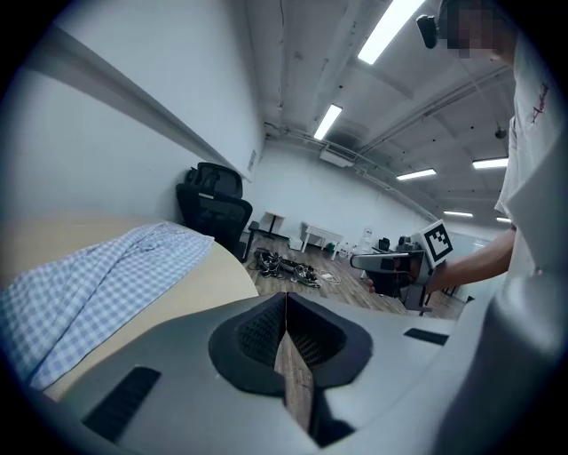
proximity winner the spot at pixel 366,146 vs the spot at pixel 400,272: The spot at pixel 400,272.
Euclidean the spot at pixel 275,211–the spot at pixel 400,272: 13.2 ft.
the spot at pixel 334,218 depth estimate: 13.9 ft.
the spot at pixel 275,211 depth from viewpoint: 13.5 ft.
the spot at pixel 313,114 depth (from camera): 8.1 ft.
